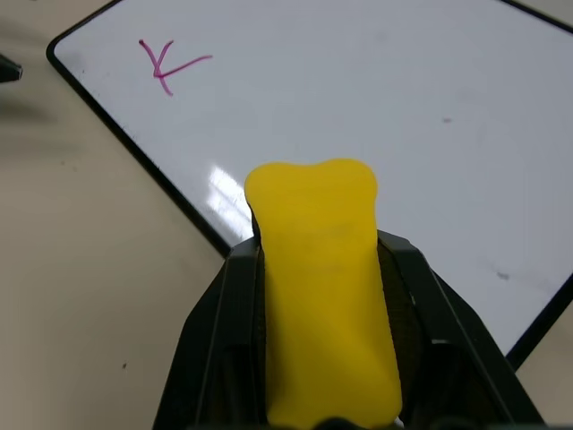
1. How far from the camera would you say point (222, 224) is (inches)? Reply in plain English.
Point (222, 224) sits 6.1 in from the camera.
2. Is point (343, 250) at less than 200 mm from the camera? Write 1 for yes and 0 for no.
1
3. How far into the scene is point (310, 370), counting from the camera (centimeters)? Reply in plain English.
In camera coordinates, point (310, 370) has a depth of 7.4 cm.
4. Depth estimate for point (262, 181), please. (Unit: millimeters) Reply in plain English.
Point (262, 181) appears at a camera distance of 97 mm.
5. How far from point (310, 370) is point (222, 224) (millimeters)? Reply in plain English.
The distance from point (222, 224) to point (310, 370) is 92 mm.
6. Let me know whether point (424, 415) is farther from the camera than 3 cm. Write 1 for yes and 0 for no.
1
